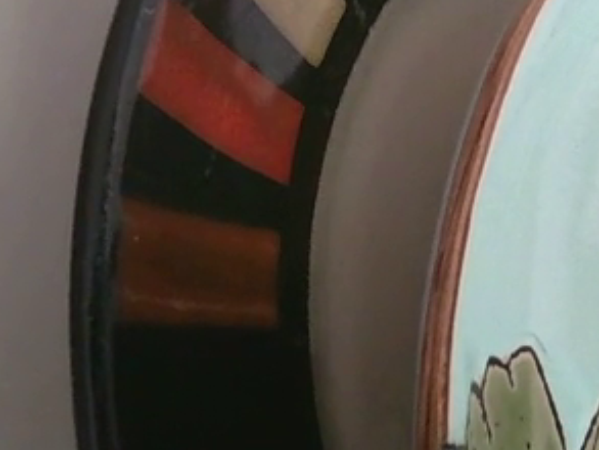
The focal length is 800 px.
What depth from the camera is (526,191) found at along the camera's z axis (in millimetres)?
125

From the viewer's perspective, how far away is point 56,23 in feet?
0.37

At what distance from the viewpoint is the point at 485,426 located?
0.362ft

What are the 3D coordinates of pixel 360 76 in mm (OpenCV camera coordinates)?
(10, -23, 126)

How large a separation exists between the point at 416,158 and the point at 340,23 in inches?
0.93

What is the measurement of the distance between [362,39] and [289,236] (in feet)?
0.11

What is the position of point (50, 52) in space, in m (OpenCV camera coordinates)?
(-0.032, -0.022, 0.112)

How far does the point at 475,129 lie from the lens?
0.11 m

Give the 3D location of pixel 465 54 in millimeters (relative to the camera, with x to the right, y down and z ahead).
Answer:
(28, -29, 135)

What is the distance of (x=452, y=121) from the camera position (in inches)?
5.12

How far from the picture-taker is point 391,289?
0.12m

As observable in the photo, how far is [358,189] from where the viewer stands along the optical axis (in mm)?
124

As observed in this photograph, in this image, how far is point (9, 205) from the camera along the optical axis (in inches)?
4.20

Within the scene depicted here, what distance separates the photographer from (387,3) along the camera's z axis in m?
0.13

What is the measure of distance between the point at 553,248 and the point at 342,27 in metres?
0.05
